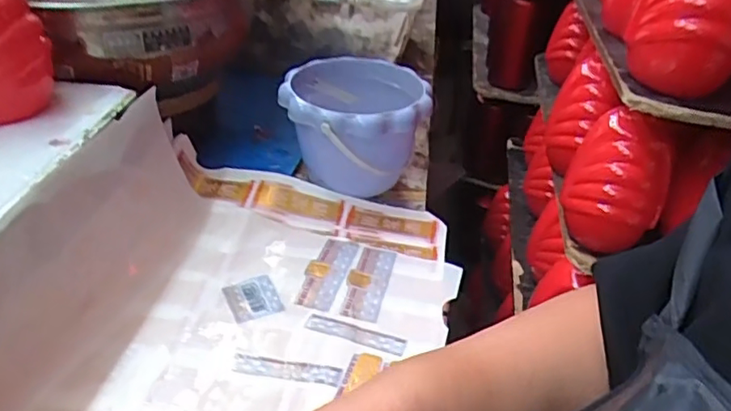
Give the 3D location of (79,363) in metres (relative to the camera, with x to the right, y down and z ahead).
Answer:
(-0.212, 0.117, 0.435)

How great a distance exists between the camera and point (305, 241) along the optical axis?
59.2 cm

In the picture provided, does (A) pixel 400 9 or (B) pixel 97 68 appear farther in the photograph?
(A) pixel 400 9

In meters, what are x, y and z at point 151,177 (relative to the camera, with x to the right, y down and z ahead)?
(-0.200, -0.026, 0.548)

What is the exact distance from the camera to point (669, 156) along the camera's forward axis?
534 mm

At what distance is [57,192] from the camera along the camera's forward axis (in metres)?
0.427

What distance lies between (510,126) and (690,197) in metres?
0.833

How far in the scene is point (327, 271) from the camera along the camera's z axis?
0.548 meters

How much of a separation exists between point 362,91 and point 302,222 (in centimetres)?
18.0

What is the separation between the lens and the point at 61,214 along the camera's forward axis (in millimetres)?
432

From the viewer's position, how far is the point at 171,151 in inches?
22.61

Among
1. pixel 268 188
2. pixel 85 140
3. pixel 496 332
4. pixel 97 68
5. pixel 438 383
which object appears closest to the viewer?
pixel 438 383

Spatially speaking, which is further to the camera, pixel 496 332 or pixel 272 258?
pixel 272 258

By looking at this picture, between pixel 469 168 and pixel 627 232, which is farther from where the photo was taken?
pixel 469 168

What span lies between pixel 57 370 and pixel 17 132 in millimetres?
188

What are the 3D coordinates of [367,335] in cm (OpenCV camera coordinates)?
(0.2, 10.7, 48.5)

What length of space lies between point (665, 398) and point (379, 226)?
417 mm

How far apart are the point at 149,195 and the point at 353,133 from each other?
202mm

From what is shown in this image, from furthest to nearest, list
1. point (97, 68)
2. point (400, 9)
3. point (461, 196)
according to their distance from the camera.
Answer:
point (461, 196)
point (400, 9)
point (97, 68)

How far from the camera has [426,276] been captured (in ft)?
1.810

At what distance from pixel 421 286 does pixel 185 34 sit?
0.322m

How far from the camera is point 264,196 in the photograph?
24.54 inches

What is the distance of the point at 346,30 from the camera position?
88.4 cm
